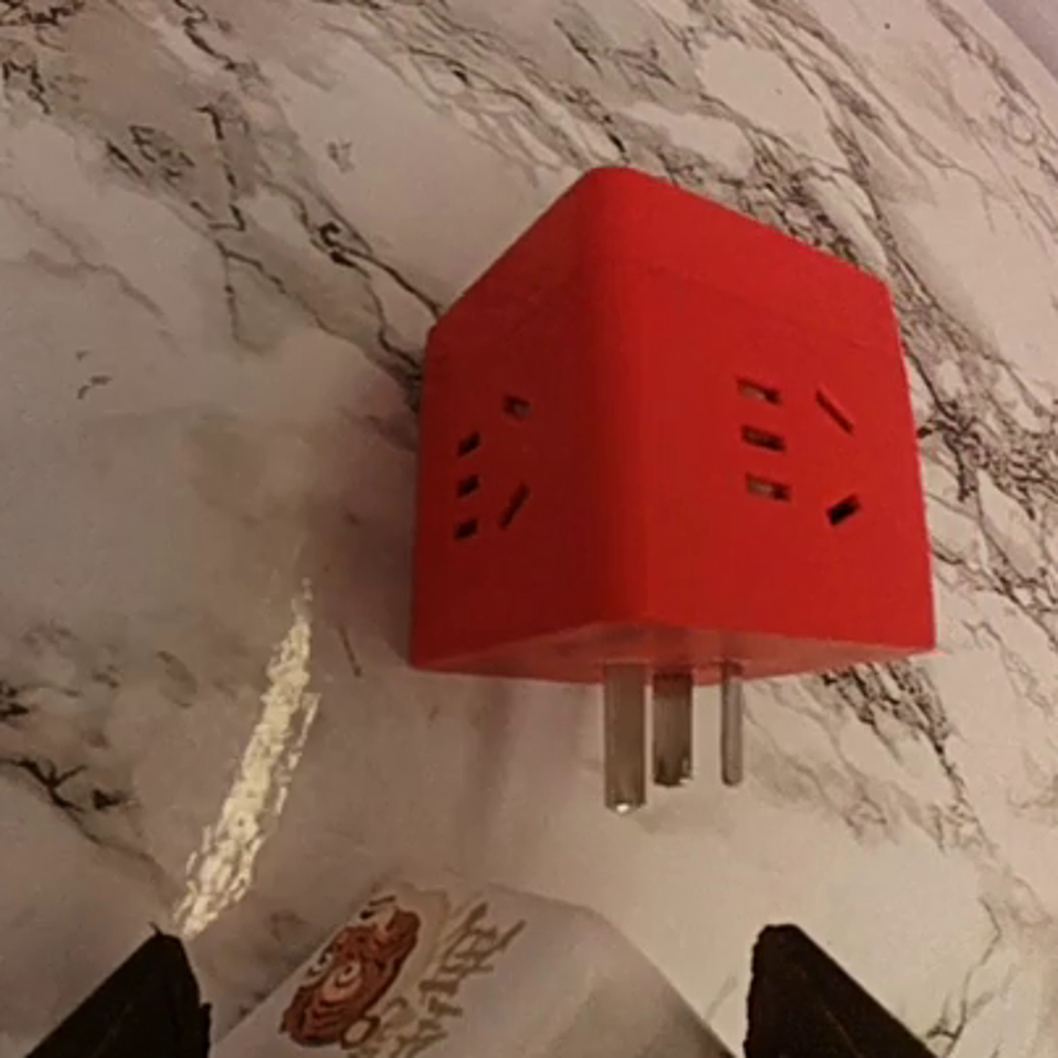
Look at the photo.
need width of the red cube adapter
Answer:
About 77 millimetres
Guess how far the white plug is from the lens.
Answer:
About 82 millimetres
How far does the red cube adapter lie from the point of view of this shot?
Answer:
About 97 millimetres
